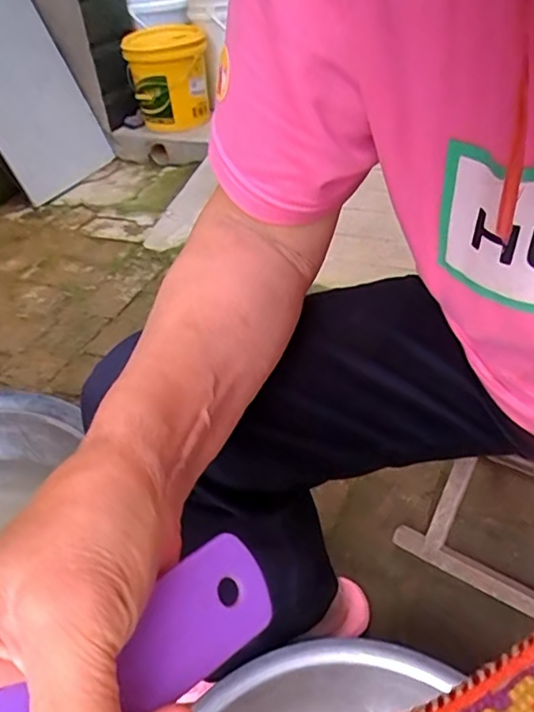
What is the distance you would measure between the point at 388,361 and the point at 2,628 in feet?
1.043

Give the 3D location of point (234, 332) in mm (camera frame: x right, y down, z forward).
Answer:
(-17, -12, 289)

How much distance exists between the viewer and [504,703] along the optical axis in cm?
16.8

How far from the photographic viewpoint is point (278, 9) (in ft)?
0.810

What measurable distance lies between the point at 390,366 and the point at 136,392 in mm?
239

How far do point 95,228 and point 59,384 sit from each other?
59.0 cm

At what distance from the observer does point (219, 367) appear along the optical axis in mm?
270

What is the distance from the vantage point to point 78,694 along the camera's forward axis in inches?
5.41

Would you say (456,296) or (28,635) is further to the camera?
(456,296)

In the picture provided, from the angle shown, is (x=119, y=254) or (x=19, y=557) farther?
(x=119, y=254)

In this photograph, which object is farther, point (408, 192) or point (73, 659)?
point (408, 192)

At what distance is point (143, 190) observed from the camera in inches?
62.60

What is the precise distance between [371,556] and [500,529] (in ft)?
0.570

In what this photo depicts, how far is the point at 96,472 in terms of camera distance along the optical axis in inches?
7.06

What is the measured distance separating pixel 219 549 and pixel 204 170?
57.08 inches

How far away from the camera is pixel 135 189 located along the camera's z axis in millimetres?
1597

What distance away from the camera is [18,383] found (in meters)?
1.007

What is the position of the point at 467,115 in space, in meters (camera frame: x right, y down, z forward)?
(0.094, -0.113, 0.261)

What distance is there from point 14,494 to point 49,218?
930 mm

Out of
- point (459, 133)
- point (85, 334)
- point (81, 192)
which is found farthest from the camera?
point (81, 192)

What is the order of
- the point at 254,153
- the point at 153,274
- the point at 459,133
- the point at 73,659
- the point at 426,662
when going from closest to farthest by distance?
the point at 73,659
the point at 459,133
the point at 254,153
the point at 426,662
the point at 153,274

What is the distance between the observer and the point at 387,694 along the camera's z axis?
49.9cm

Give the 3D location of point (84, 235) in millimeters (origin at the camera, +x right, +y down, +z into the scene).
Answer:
(-466, -307, 1422)
